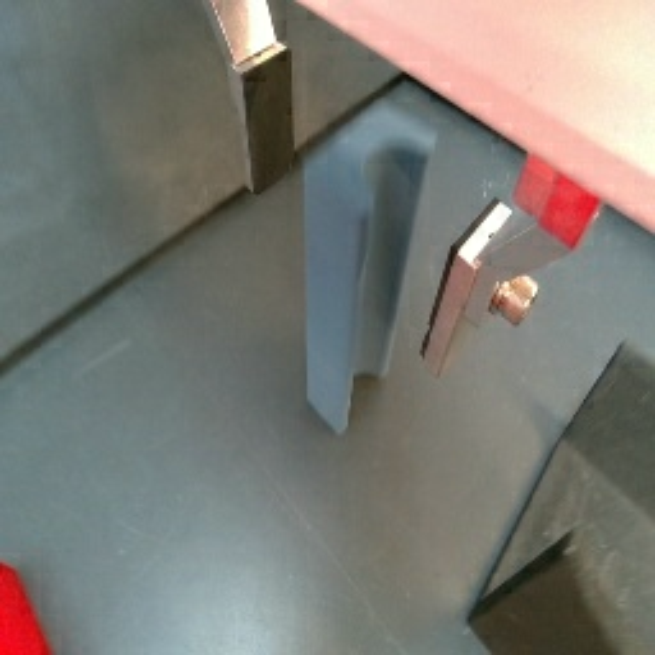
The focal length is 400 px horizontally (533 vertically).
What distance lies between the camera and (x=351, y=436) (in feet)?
0.616

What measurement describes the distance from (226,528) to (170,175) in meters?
0.154

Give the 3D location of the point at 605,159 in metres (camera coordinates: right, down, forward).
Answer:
(0.043, -0.019, 0.060)

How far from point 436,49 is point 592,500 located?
16.4 centimetres

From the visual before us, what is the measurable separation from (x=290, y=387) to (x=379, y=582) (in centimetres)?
7.8

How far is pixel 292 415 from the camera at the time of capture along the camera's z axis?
19.2 centimetres

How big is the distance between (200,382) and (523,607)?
0.496 feet

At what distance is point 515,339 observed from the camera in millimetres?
214

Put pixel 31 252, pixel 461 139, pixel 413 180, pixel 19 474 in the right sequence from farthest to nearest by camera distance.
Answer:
pixel 461 139 > pixel 31 252 > pixel 19 474 > pixel 413 180

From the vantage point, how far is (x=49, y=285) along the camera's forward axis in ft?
0.668

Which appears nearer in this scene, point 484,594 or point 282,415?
point 484,594

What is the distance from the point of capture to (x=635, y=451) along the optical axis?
16.6 centimetres

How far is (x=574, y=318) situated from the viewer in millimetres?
221

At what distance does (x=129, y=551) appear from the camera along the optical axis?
16.3cm

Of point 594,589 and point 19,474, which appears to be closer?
point 594,589

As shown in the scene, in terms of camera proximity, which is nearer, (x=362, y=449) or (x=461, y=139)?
(x=362, y=449)

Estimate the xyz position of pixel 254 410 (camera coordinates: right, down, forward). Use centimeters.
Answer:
(-3.1, 2.9, 19.3)

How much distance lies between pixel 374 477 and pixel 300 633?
0.056 metres

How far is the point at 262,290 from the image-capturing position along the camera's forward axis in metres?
0.228

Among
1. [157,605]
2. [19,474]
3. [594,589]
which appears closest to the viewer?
[594,589]

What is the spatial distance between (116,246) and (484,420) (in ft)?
0.672

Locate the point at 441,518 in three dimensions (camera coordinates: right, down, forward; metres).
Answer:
(0.052, 0.060, 0.170)

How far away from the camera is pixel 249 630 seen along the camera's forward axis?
0.493 ft
